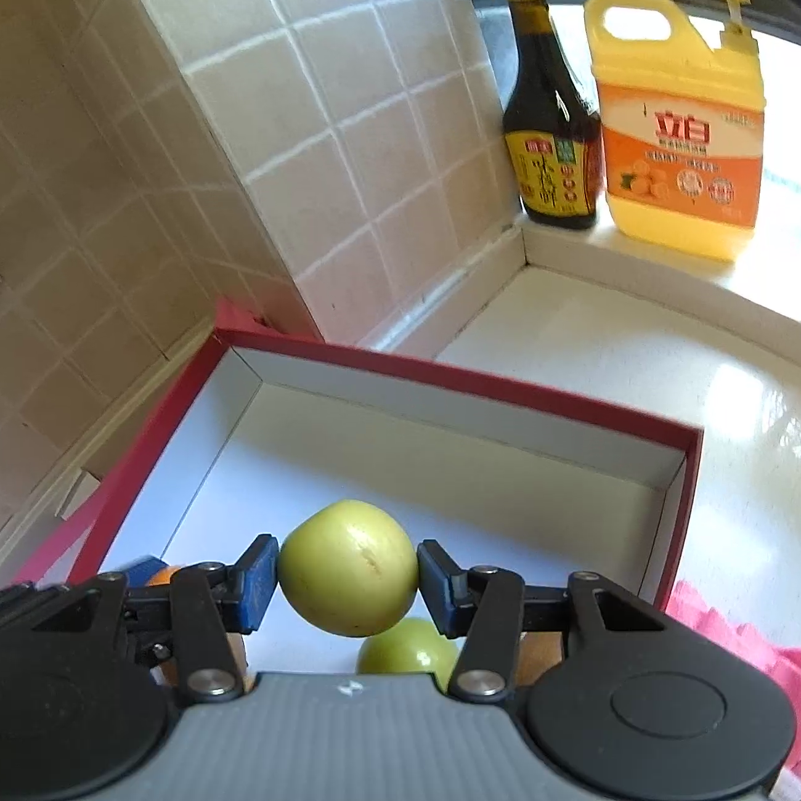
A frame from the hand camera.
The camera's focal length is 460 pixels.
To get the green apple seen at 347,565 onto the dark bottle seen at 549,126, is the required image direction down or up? Up
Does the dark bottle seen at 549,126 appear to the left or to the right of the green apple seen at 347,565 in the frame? Right
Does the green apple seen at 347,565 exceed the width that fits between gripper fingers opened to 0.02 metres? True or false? True
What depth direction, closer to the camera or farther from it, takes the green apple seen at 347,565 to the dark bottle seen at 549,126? Farther
